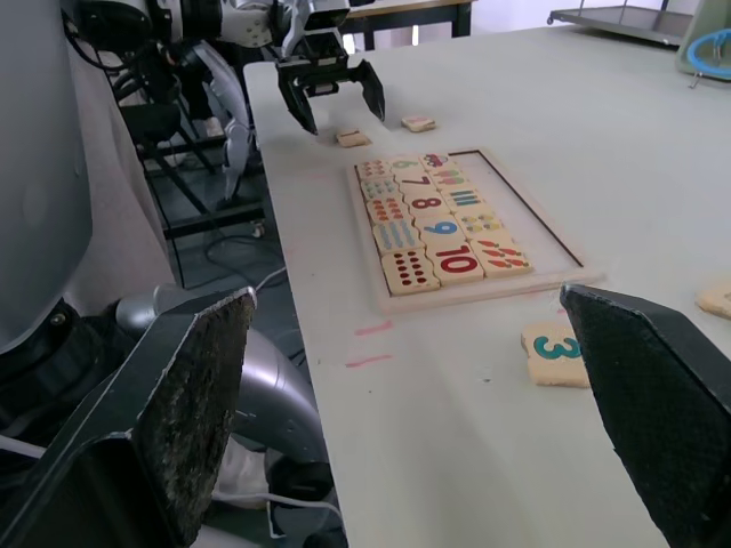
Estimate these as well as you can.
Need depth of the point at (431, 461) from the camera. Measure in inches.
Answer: 7 in
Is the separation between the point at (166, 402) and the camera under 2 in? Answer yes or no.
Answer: no
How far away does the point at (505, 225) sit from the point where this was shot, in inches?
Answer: 12 in
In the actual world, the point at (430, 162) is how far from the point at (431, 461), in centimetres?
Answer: 27 cm
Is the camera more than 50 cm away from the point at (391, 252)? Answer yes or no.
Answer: no
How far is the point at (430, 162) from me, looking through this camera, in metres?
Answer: 0.38 m
